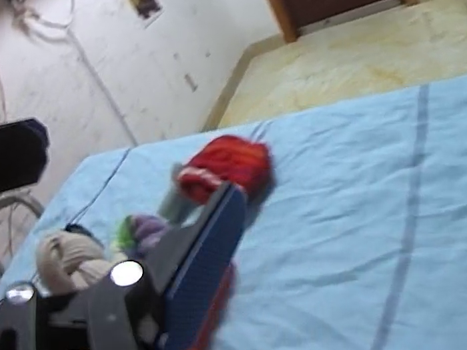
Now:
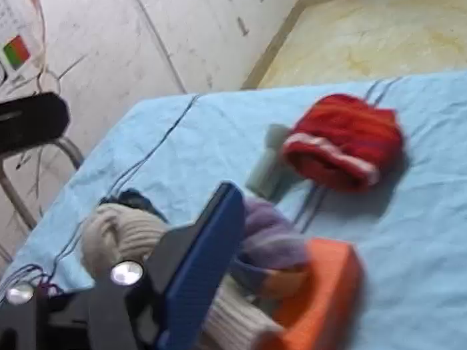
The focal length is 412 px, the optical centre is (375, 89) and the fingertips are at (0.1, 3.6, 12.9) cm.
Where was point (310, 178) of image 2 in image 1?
[200, 202]
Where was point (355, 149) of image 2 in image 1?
[230, 176]
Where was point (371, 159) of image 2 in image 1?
[241, 183]
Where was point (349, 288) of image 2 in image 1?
[219, 279]
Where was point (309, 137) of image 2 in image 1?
[195, 169]
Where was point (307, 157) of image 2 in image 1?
[195, 185]
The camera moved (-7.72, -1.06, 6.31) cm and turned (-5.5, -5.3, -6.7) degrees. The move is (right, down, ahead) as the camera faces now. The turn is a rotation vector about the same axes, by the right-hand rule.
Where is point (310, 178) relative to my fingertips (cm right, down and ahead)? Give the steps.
Match in image 1: (200, 202)
Lens distortion: too large to triangulate
Estimated depth ≈ 25.0 cm
Right of the camera = (x - centre x) * depth / focal length = (310 - 375) * 25.0 / 412 = -3.9 cm
Down from the camera = (y - centre y) * depth / focal length = (178 - 89) * 25.0 / 412 = 5.4 cm
From the fingertips = (right, down, depth) - fingertips = (-3.9, 5.4, 25.0) - (0.1, 3.6, 12.9) = (-4.0, 1.8, 12.1) cm
Would closing now pinch that exact spot? no
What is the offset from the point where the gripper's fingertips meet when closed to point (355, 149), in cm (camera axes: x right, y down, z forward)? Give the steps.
Match in image 1: (230, 176)
Lens distortion: too large to triangulate
Estimated depth ≈ 25.2 cm
Right of the camera = (x - centre x) * depth / focal length = (355 - 375) * 25.2 / 412 = -1.2 cm
Down from the camera = (y - centre y) * depth / focal length = (149 - 89) * 25.2 / 412 = 3.7 cm
From the fingertips = (right, down, depth) - fingertips = (-1.2, 3.7, 25.2) - (0.1, 3.6, 12.9) = (-1.3, 0.1, 12.3) cm
Would closing now pinch that exact spot? no
